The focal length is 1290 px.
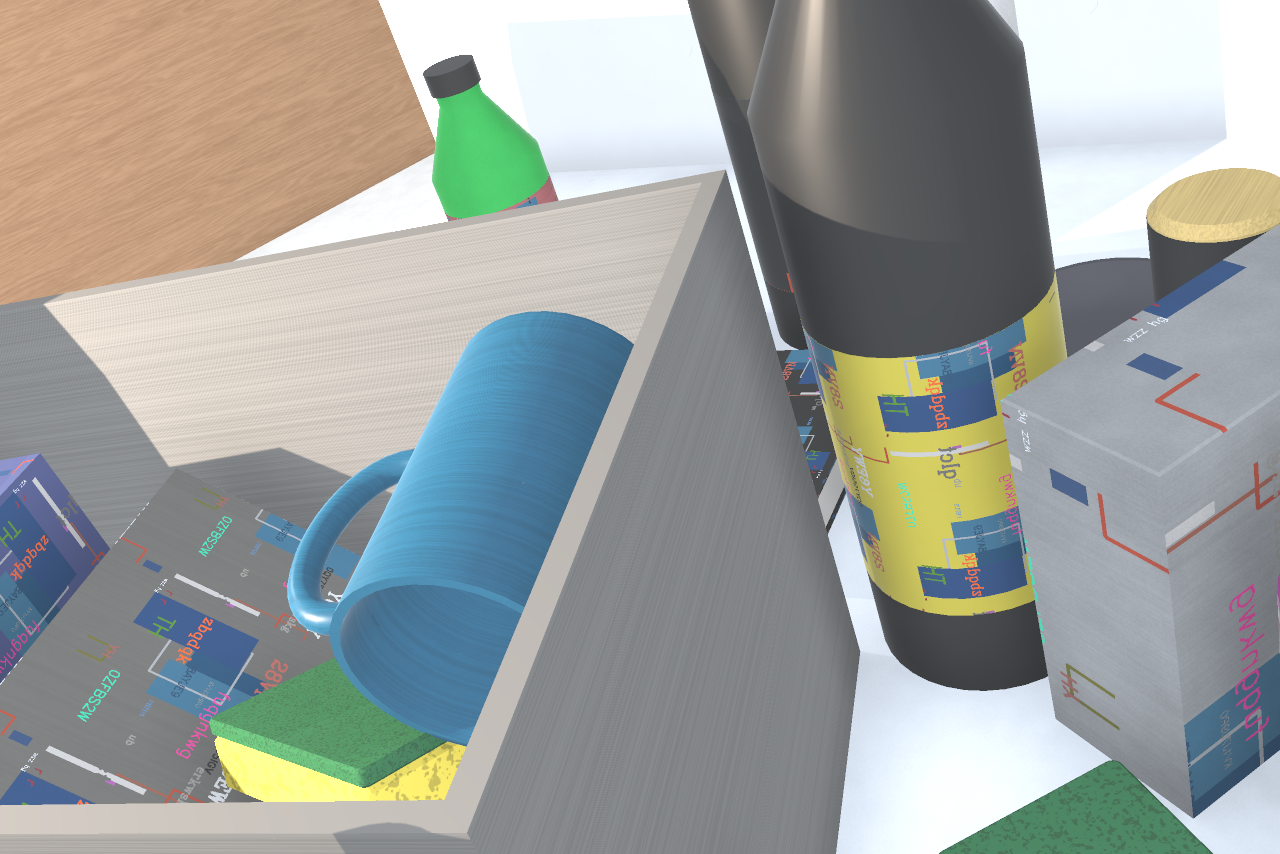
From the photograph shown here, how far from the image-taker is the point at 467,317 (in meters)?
0.470

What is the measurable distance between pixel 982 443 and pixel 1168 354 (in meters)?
0.067

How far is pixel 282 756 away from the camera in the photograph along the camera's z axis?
0.390 m

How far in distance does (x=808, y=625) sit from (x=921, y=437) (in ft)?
0.257

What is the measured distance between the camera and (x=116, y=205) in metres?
3.134

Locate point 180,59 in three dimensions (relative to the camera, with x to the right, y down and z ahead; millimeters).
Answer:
(-1110, -888, 3124)

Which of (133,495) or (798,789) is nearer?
(798,789)

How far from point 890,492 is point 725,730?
0.446 feet

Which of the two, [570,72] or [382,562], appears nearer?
[382,562]

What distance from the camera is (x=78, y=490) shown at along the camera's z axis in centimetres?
57.4

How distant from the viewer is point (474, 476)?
0.354m

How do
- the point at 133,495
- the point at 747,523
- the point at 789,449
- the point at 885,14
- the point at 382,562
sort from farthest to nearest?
the point at 133,495 → the point at 789,449 → the point at 747,523 → the point at 885,14 → the point at 382,562

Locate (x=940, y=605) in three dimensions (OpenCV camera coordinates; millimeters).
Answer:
(111, 66, 480)

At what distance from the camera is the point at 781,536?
0.435 m

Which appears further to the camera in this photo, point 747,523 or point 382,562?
point 747,523

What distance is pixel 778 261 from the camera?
714 millimetres

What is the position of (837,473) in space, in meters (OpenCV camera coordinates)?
(0.095, 0.022, 0.620)

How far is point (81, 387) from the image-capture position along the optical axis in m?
0.535

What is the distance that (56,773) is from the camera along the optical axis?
407 millimetres

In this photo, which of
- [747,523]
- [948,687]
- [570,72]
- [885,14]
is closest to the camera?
[885,14]

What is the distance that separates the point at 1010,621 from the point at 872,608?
0.280 ft

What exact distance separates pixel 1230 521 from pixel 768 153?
0.176 meters

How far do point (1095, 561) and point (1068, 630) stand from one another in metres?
0.045
